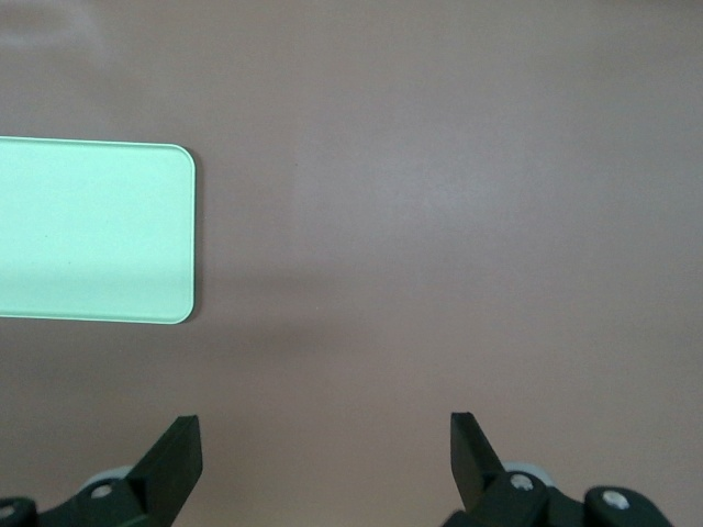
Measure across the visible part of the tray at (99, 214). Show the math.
Actual size ≈ 26.6 cm
Opposite edges: (92, 320), (100, 142)
Size in pixels = sqrt((100 - 92)^2 + (320 - 142)^2) = 178 px
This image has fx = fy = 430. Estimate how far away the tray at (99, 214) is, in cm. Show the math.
Distance from the camera = focal length * actual size / size in pixels = 430 * 26.6 / 178 = 64.3 cm
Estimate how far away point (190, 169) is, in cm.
62.1
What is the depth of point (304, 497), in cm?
67.3
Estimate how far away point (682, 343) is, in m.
0.651
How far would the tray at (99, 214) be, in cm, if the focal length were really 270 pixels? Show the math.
Distance from the camera = focal length * actual size / size in pixels = 270 * 26.6 / 178 = 40.3 cm
